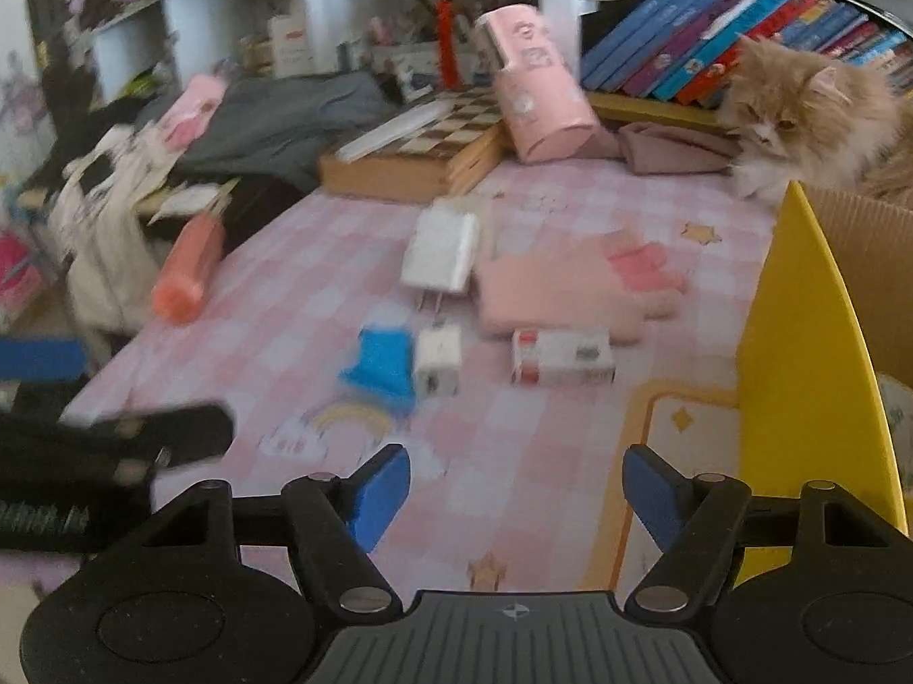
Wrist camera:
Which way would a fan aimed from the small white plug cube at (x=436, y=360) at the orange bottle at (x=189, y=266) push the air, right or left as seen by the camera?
Left

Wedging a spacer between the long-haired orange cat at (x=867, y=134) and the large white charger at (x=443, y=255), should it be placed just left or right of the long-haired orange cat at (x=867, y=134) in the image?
Left

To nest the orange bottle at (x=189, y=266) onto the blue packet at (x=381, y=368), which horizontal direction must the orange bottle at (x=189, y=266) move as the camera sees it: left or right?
Right

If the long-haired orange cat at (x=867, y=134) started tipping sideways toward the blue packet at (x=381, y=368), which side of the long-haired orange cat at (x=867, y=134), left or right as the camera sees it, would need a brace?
Left

